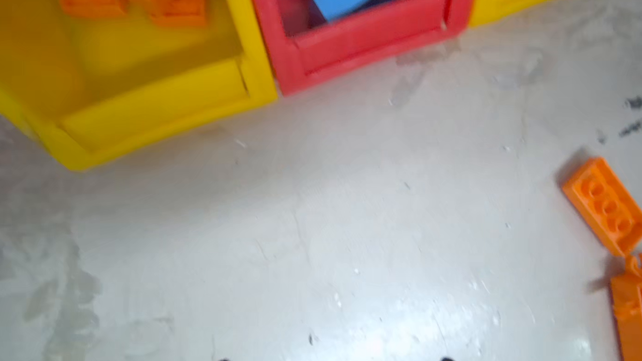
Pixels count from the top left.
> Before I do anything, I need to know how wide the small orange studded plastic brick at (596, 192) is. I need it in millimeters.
Around 37 millimeters across.
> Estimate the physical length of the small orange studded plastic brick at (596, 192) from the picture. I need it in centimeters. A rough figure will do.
I'd guess 7 centimeters.
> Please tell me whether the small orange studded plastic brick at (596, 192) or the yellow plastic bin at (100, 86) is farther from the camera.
The more distant is the small orange studded plastic brick.
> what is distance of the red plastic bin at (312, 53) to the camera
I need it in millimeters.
168 millimeters from the camera.
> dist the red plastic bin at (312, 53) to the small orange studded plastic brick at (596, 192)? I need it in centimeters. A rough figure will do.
Roughly 22 centimeters in a straight line.
